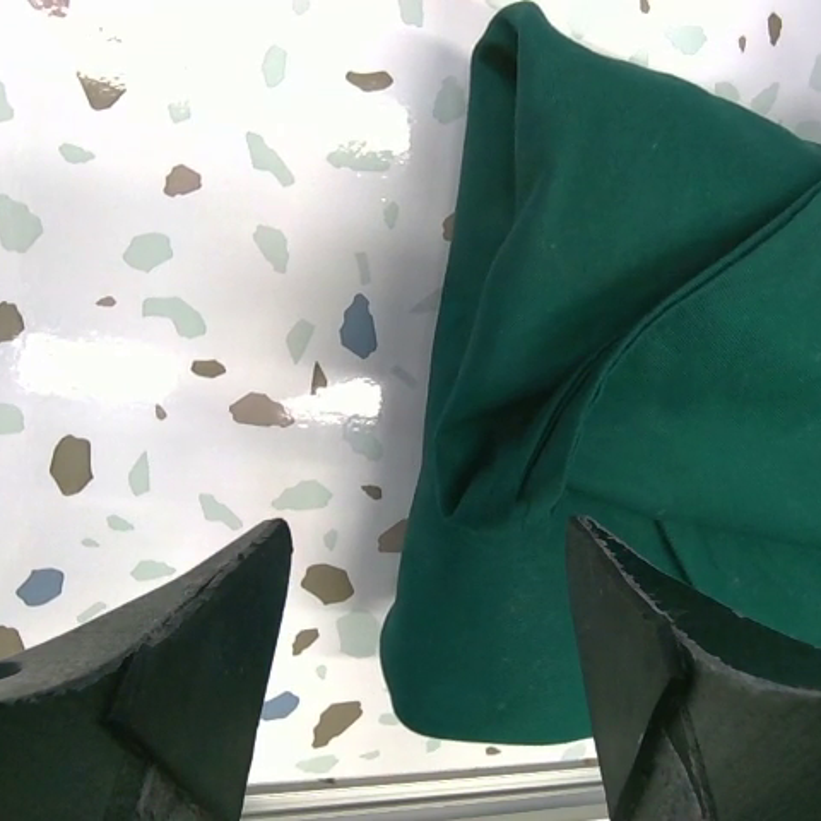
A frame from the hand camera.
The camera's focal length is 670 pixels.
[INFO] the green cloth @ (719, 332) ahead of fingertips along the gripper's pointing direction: 2.0 inches
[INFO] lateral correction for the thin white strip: right
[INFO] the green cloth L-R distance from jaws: right by 2.9 inches
